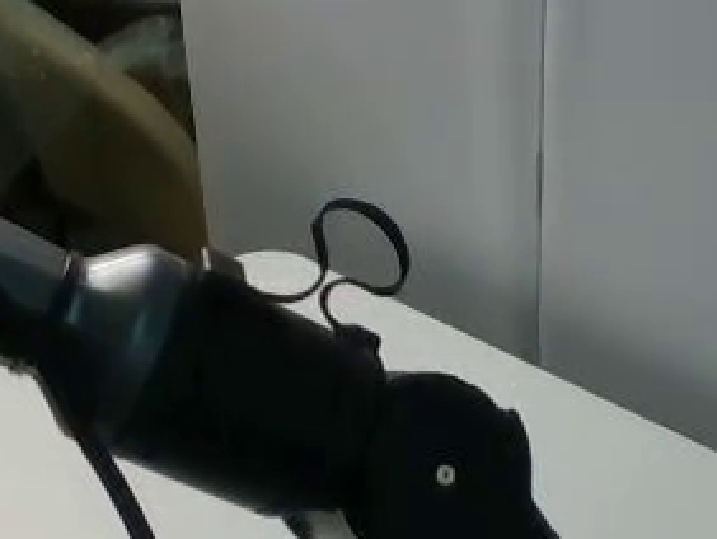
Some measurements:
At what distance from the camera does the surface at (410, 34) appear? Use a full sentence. Judging by eye, the surface at (410, 34) is 109.8 cm from the camera.
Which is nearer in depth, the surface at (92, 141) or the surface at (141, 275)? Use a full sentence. Looking at the surface at (92, 141) and the surface at (141, 275), the camera sits closer to the surface at (141, 275).
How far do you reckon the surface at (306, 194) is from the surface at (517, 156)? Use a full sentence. A string stretched from the surface at (306, 194) to the surface at (517, 156) would measure 25.6 cm.
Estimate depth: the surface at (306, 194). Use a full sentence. The camera is separated from the surface at (306, 194) by 126.2 cm.
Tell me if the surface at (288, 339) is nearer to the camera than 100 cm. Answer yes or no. Yes.
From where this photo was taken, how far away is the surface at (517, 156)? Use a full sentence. From the viewpoint of this photo, the surface at (517, 156) is 105.5 cm away.
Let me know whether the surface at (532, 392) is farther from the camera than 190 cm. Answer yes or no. No.
